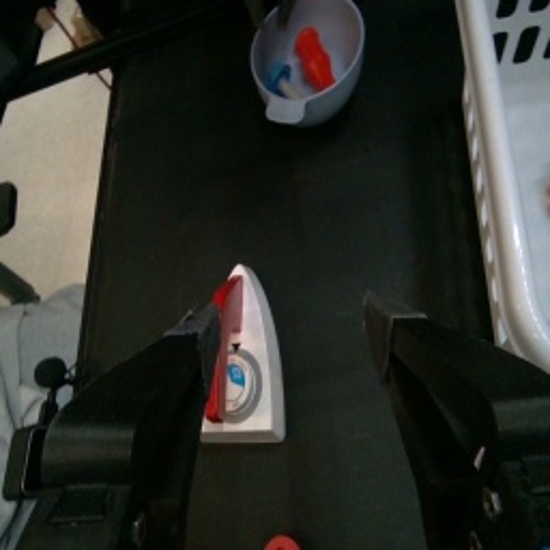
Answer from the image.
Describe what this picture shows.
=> A black gripper is over a dark tabletop holding a white and red toy iron, a greyish bowl with colourful items in it, and part of a white plastic basket.
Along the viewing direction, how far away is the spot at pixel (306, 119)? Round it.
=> 14 in
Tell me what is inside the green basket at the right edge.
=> The basket at the right edge is white, not green, and only a small bit of something can be seen in it.
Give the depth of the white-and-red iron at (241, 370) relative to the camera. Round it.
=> 10 in
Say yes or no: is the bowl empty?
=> No, there are red and blue items in the bowl.
